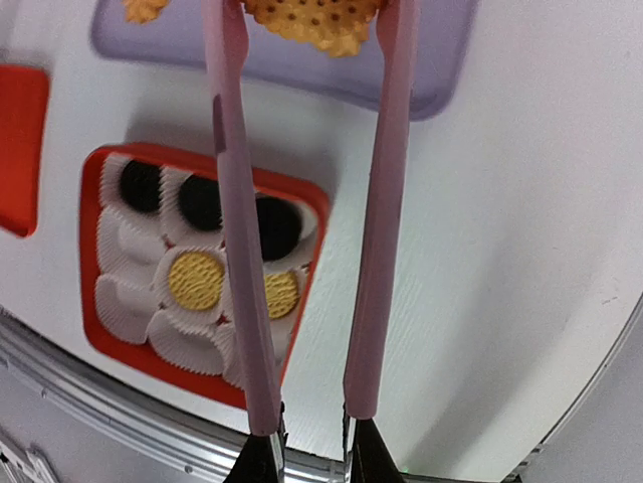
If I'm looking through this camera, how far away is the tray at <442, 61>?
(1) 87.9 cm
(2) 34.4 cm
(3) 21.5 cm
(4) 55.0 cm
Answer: 3
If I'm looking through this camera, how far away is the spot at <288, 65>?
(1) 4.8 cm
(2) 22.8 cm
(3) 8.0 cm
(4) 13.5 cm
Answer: 2
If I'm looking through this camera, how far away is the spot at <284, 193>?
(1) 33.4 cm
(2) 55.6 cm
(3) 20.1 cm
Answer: 3
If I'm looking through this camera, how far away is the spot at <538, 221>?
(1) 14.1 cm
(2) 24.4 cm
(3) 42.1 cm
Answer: 2
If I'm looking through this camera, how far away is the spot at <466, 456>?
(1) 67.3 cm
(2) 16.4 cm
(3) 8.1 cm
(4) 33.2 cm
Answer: 4
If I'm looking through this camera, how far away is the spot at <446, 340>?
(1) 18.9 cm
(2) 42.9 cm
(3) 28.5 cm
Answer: 3
